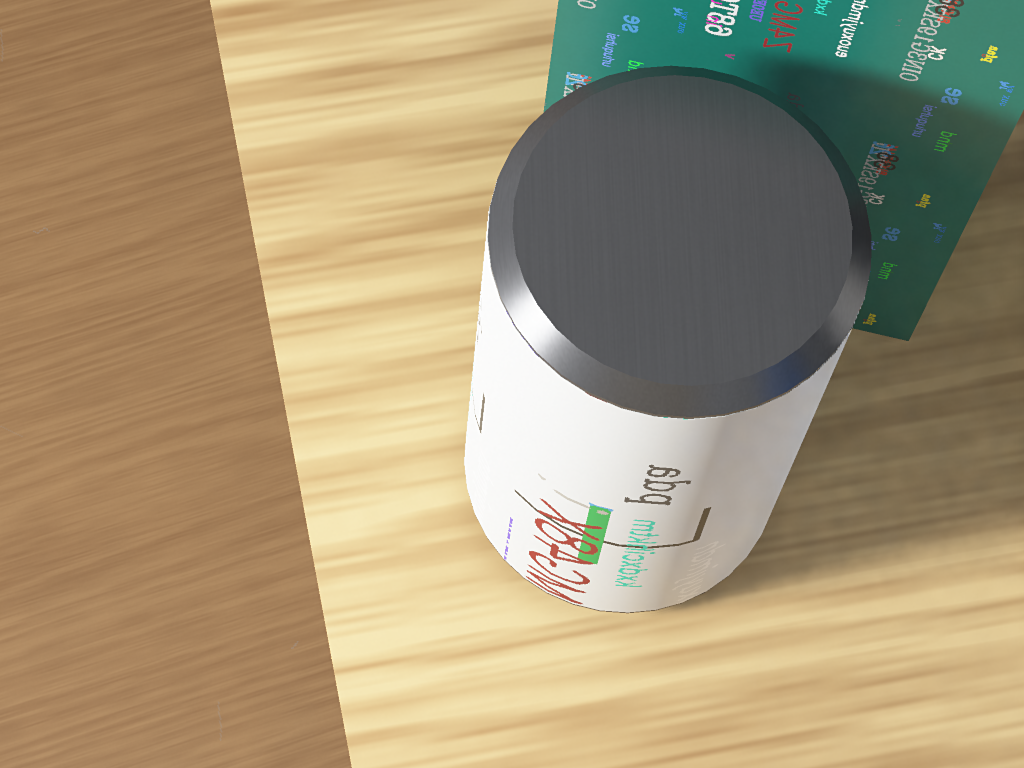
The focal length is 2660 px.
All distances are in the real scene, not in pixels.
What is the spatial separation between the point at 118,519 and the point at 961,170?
2.672 feet

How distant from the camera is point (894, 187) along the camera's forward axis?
0.515m

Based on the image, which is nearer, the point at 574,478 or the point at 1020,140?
the point at 574,478

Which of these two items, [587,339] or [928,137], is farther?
[928,137]

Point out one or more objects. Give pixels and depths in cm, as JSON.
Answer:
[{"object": "can", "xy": [656, 331], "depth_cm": 44.4}]

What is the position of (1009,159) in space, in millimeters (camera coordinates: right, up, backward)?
(112, 50, -596)

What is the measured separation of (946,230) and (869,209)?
0.052ft

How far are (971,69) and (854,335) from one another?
119 millimetres

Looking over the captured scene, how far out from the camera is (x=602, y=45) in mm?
490

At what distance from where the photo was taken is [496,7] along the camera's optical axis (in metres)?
0.604

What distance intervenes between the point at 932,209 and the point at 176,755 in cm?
77.0

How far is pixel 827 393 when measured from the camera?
0.573m

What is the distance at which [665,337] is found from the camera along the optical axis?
1.454ft

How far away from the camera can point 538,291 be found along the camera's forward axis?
0.445 metres

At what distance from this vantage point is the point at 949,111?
483 millimetres

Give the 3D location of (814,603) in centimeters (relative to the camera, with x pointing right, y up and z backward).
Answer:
(6.3, -4.6, -55.6)

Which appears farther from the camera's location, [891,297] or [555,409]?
[891,297]

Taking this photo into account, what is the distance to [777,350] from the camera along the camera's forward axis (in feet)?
1.455
